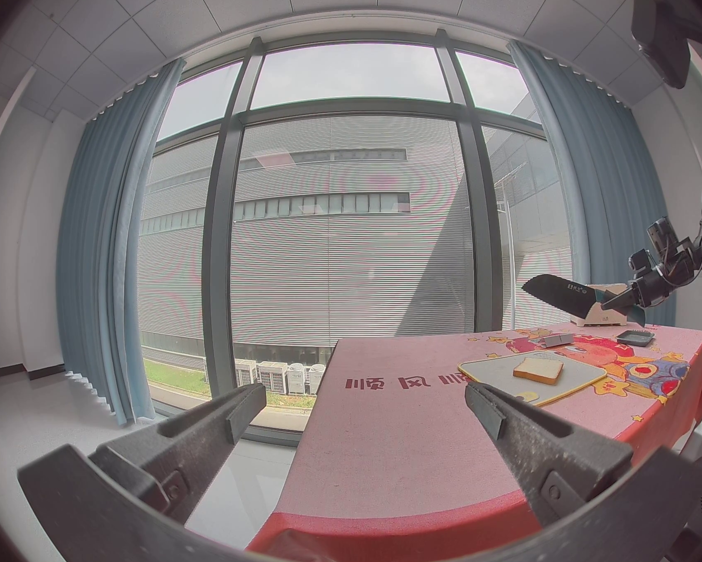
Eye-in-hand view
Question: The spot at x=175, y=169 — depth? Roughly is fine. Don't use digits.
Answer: one hundred eight centimetres

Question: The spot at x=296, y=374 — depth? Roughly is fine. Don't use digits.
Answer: one hundred seven centimetres

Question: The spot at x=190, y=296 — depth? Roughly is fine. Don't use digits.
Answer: one hundred six centimetres

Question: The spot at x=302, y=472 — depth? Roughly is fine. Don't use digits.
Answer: sixteen centimetres

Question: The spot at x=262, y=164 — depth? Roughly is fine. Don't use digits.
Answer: one hundred eleven centimetres

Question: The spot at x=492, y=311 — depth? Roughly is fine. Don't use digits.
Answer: ninety-one centimetres

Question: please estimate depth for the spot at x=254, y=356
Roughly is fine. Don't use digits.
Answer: one hundred eight centimetres

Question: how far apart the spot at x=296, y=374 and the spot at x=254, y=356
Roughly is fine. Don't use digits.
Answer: twenty-five centimetres

